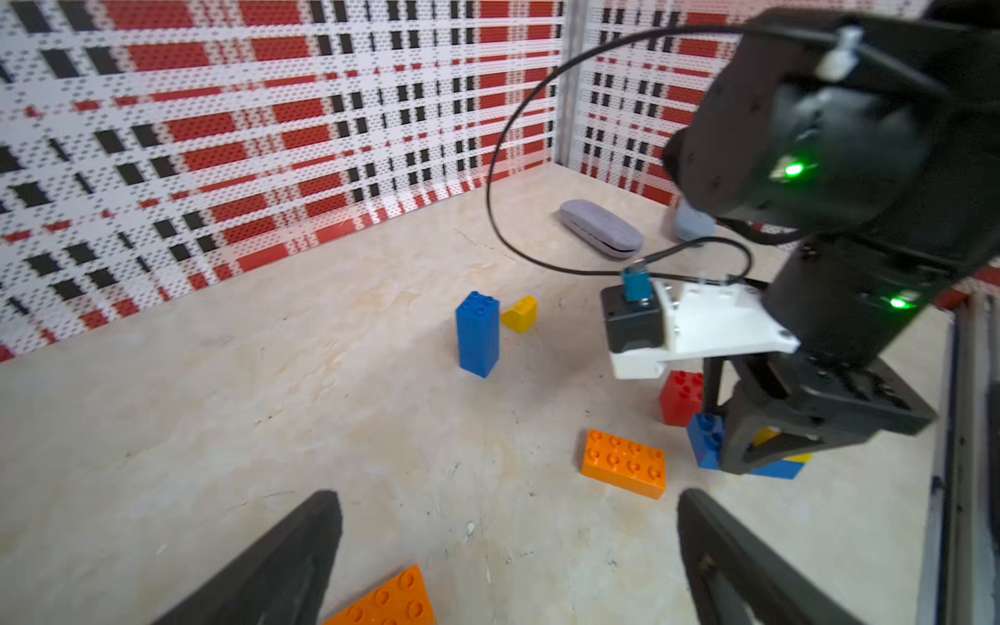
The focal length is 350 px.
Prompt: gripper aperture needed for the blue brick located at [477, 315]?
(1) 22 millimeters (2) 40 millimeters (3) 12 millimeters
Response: 2

